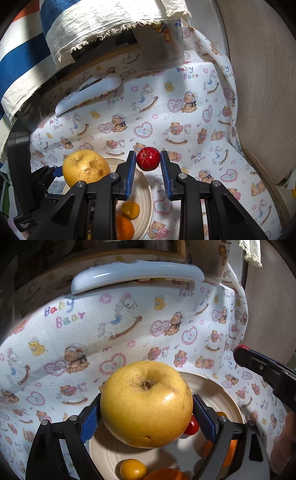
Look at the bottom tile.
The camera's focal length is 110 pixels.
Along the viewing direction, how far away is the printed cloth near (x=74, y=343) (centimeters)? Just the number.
8.9

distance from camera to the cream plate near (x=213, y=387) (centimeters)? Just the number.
14.4

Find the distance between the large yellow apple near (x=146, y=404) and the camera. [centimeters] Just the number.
7.0

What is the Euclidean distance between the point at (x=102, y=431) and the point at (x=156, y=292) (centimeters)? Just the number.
16.6

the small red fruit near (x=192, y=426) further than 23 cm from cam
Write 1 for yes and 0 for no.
0

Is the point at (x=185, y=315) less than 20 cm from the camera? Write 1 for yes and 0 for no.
1

